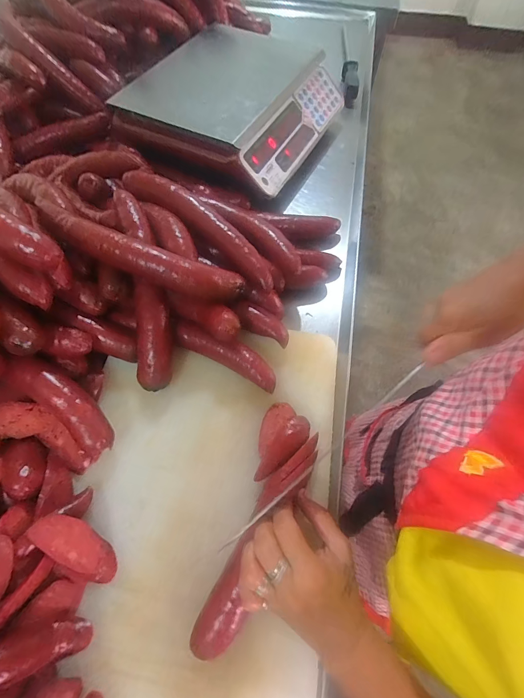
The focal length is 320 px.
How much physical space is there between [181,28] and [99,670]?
1013 mm

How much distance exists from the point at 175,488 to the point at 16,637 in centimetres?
16.2

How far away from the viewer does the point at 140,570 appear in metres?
0.315

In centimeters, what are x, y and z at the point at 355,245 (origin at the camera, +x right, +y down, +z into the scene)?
(15.8, -17.4, 54.1)

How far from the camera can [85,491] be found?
1.107 feet

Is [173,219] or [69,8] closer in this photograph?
[173,219]

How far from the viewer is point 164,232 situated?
39.6 centimetres

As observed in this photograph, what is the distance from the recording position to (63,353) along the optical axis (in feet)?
1.208

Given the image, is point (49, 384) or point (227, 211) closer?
point (49, 384)

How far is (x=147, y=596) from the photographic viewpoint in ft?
1.006

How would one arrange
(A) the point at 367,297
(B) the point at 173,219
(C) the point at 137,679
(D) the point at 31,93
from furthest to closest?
1. (A) the point at 367,297
2. (D) the point at 31,93
3. (B) the point at 173,219
4. (C) the point at 137,679

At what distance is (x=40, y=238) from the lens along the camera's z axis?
30.9 cm

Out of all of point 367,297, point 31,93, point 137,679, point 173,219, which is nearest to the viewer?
point 137,679

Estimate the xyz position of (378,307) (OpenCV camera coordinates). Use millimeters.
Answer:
(530, -188, 1461)

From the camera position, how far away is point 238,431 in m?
0.373

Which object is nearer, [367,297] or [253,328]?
[253,328]

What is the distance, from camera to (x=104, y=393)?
388 millimetres

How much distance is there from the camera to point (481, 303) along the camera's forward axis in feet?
0.960

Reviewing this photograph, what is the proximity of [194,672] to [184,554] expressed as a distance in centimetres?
8.9

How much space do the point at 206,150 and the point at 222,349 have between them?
0.361 meters

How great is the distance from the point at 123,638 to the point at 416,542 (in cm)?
27.6

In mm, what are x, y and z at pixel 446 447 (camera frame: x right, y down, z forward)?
(130, 70, 228)

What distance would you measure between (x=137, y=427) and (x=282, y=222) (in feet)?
1.228
